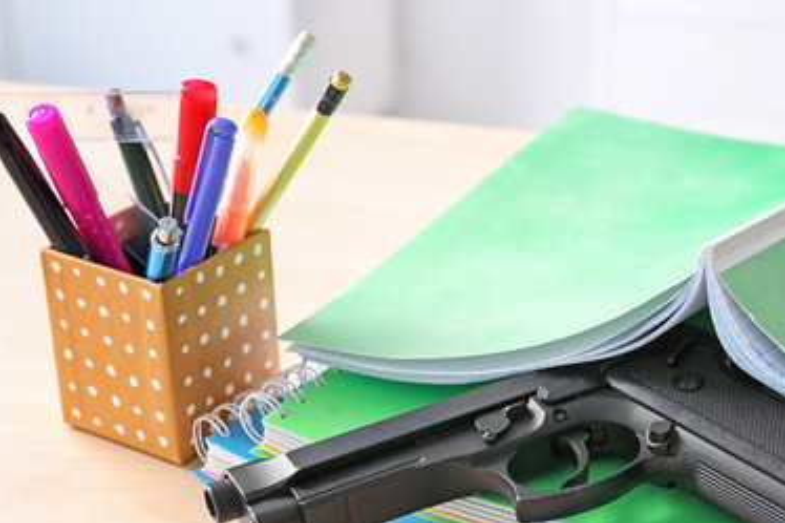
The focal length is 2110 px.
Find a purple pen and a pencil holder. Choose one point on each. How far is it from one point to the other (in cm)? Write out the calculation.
Purple pen: pixel (74, 185), depth ≈ 71.7 cm
Pencil holder: pixel (158, 341), depth ≈ 72.6 cm
Difference in the image plane ≈ 5.9 cm
Depth difference = 72.6 - 71.7 = 0.9 cm
Straight-line distance = sqrt(difference in the image plane^2 + depth difference^2) = sqrt(5.9^2 + 0.9^2) = 6.0 cm
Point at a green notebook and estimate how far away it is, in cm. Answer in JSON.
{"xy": [781, 293], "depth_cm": 70.4}
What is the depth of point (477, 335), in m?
0.74
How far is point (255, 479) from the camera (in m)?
0.67
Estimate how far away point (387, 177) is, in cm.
100.6
